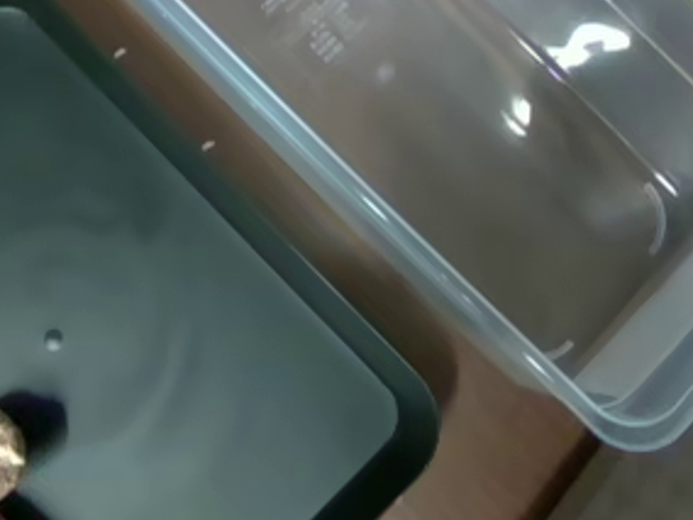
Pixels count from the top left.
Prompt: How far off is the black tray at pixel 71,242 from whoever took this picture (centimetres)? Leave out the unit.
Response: 32.2

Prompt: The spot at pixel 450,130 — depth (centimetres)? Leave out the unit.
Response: 34.0

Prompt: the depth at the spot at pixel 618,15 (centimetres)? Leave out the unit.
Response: 29.3

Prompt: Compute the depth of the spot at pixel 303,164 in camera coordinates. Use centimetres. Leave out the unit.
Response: 33.0

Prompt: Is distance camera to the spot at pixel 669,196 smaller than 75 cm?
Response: yes

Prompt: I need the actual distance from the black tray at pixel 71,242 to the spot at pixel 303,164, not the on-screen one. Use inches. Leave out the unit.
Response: 3.9

